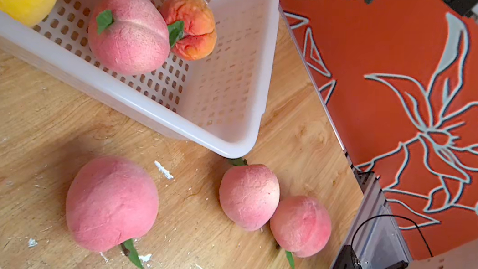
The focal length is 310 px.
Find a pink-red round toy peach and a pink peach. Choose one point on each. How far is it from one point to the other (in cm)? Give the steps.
Pink-red round toy peach: pixel (249, 185), depth ~ 35.2 cm
Pink peach: pixel (112, 200), depth ~ 23.8 cm
Gap across the image ~ 11.2 cm
Depth gap = 35.2 - 23.8 = 11.4 cm
Straight-line distance = sqrt(gap across the image**2 + depth gap**2) = sqrt(11.2**2 + 11.4**2) = 16.0 cm
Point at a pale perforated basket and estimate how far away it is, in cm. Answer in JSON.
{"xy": [200, 102], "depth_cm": 36.9}
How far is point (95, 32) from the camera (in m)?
0.276
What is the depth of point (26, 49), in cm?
18.7
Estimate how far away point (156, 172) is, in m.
0.343
